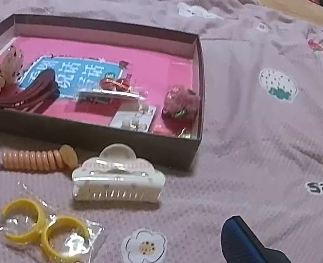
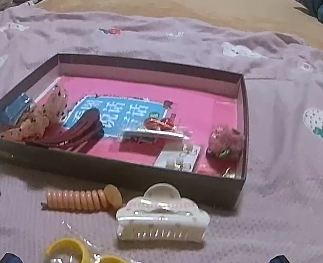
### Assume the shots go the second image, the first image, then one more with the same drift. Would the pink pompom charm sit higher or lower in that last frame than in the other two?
higher

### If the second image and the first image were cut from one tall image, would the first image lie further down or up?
down

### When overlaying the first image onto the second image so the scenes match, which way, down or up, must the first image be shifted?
down

